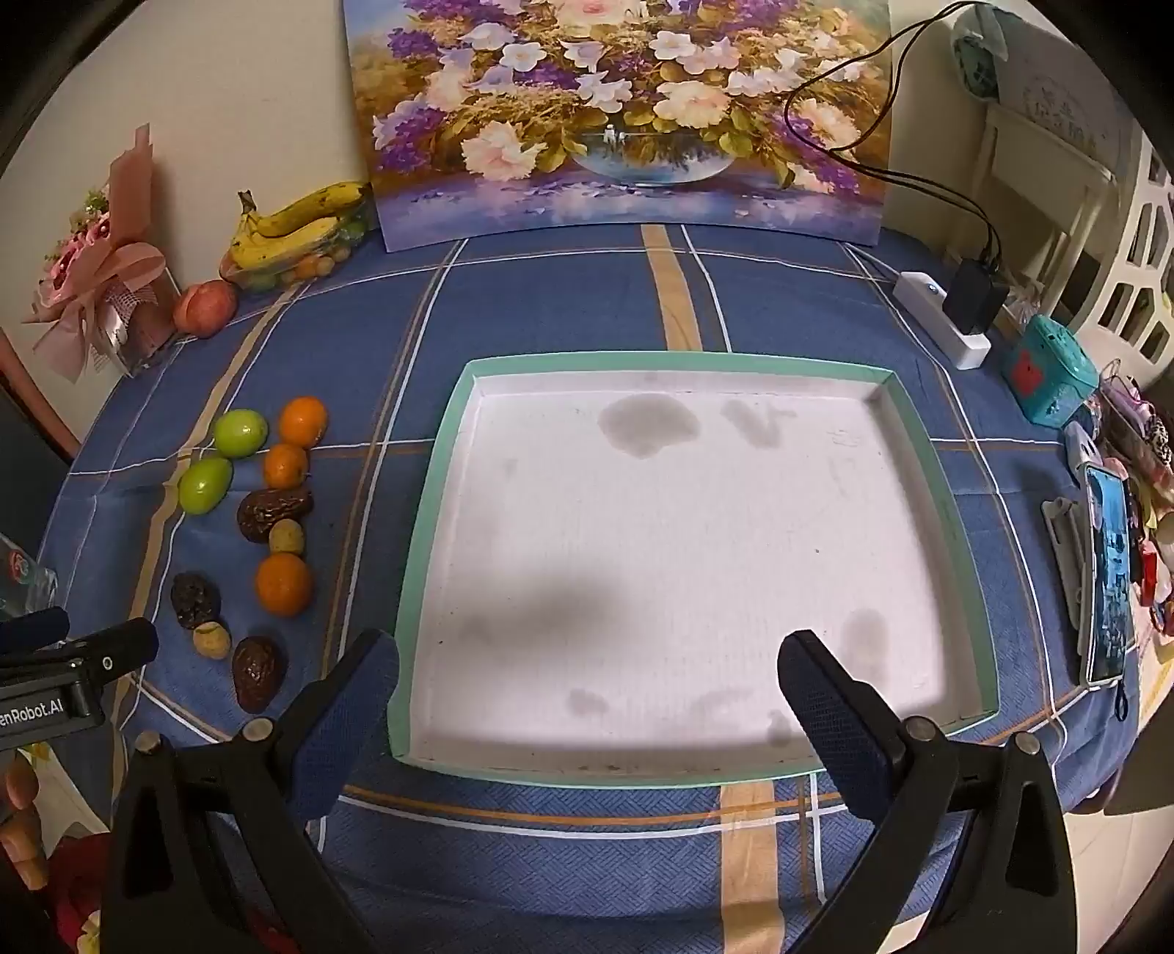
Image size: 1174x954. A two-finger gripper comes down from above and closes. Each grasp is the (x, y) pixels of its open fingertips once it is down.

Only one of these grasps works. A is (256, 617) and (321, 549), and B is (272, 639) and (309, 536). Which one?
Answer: A

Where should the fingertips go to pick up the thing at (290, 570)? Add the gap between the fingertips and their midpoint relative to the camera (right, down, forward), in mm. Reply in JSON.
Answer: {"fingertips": [[253, 616], [330, 555]], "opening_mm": 67, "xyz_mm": [-171, 48, 217]}

